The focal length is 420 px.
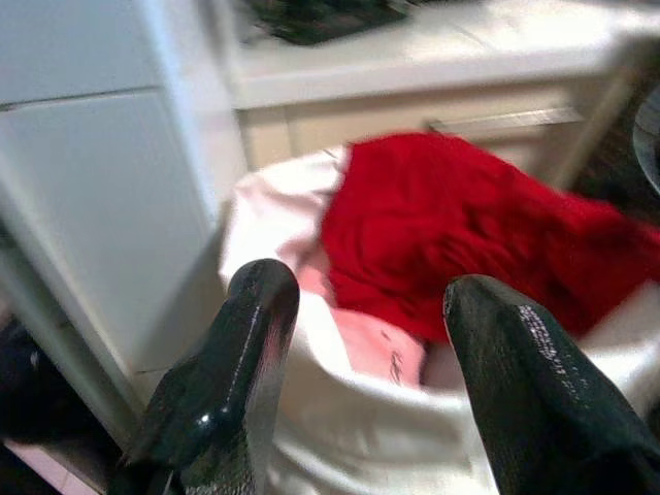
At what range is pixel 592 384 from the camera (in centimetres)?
6.2

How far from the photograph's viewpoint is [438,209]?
475 mm

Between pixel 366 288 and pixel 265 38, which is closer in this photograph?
pixel 366 288

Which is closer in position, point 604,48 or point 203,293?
point 203,293

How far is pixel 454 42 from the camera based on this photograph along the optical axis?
1.857 feet

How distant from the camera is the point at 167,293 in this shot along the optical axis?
39.3 centimetres

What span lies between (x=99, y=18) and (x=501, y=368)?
0.937 feet

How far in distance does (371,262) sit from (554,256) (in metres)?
0.167

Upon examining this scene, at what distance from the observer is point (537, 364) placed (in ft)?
0.214

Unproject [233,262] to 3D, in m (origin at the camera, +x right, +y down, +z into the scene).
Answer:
(-0.072, 0.010, 0.305)

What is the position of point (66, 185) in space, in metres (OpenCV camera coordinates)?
(-0.198, -0.048, 0.310)

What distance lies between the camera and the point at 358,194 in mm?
460

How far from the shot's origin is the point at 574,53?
0.537 metres

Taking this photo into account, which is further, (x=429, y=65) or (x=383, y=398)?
(x=429, y=65)

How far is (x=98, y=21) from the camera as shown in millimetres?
246

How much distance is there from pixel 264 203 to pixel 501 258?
0.799ft

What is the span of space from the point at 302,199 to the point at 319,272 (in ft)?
0.260

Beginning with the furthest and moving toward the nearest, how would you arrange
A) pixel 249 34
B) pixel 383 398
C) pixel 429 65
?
pixel 249 34, pixel 429 65, pixel 383 398

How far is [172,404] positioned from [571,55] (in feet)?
2.110

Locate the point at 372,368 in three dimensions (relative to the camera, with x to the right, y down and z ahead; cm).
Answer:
(3.2, 9.7, 34.2)

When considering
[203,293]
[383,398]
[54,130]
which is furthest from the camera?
[203,293]

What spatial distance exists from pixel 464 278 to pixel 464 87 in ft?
1.704

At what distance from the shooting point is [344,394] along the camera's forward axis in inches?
8.97
